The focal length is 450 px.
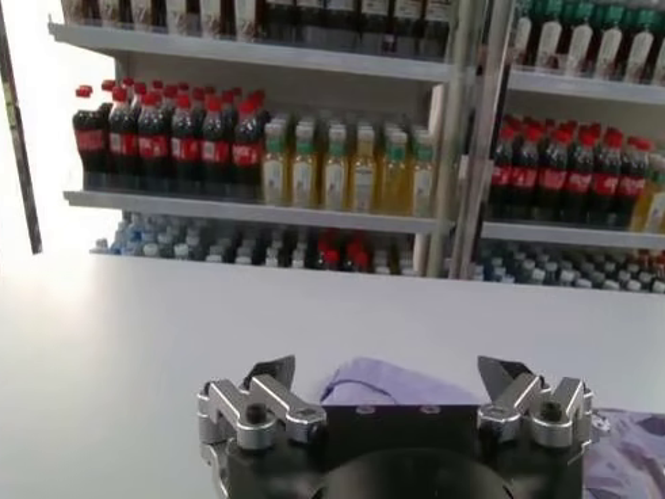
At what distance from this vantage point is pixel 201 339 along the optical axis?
1.396 ft

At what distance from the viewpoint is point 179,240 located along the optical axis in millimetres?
1223

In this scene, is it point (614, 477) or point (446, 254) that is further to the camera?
point (446, 254)

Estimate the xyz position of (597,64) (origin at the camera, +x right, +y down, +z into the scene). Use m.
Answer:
(0.629, -0.438, 1.019)

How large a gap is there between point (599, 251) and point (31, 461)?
1.50 metres

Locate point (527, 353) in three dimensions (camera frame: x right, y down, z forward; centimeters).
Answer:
(19.8, 10.5, 43.8)

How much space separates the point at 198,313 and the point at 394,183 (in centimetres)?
72.2

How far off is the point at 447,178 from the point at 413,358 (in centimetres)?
74.2

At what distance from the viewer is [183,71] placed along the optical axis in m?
1.32

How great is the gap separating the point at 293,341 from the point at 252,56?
2.545 feet

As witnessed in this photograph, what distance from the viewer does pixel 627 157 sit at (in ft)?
3.49

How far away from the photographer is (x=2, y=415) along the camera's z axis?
0.33 m

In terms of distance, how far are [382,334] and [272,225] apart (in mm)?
947

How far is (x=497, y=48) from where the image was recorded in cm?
87.5

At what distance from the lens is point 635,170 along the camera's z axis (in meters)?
1.06

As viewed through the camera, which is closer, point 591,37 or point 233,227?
point 591,37

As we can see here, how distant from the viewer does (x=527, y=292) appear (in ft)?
1.86

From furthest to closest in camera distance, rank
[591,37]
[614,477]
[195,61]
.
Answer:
[195,61], [591,37], [614,477]

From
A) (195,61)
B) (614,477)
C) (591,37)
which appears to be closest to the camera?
(614,477)

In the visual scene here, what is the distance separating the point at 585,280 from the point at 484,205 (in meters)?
0.49

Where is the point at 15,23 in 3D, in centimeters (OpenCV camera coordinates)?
(-102.2, -72.8, 151.6)

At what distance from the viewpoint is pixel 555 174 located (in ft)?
3.52
